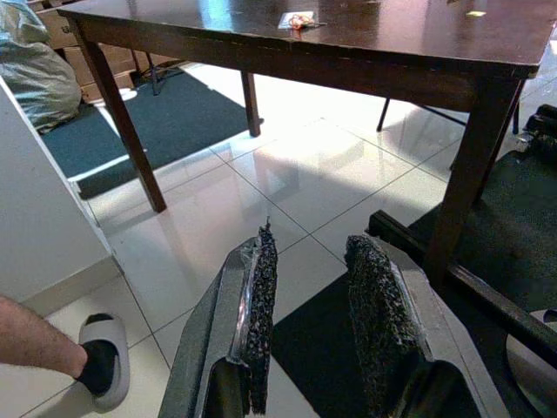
Prompt: Where in the image do you see a white slipper, and how far from the camera (in millimeters)?
Response: (121, 360), 843 millimeters

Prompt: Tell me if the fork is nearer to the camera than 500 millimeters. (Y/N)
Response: No fork in view

